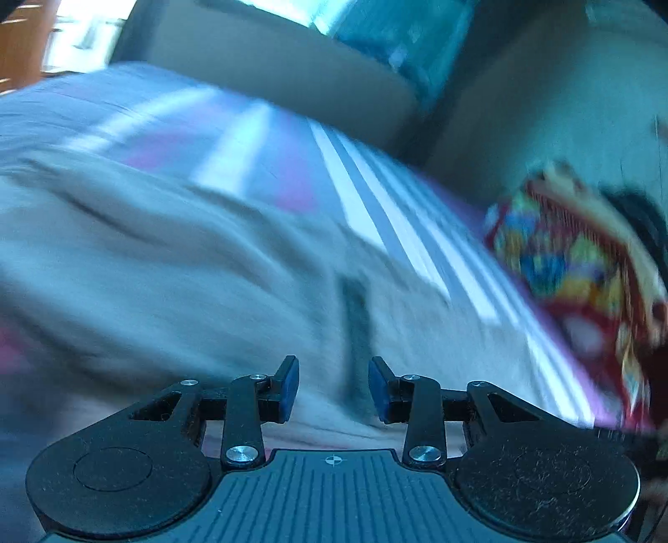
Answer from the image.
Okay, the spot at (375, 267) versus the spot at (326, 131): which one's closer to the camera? the spot at (375, 267)
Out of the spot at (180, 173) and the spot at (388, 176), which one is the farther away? the spot at (388, 176)
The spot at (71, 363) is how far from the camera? about 10.8 centimeters
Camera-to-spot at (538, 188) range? about 84.5 centimeters
